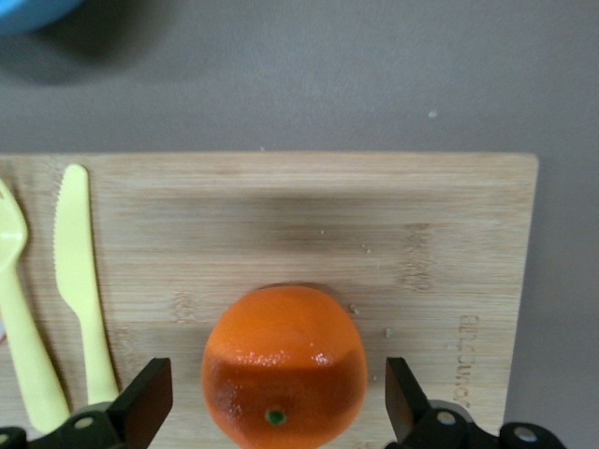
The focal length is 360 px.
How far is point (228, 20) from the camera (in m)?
0.18
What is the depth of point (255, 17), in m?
0.18
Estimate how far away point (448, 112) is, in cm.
18.3
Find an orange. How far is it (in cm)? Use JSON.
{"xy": [284, 364], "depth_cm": 14.4}
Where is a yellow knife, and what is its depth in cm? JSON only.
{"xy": [80, 281], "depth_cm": 19.0}
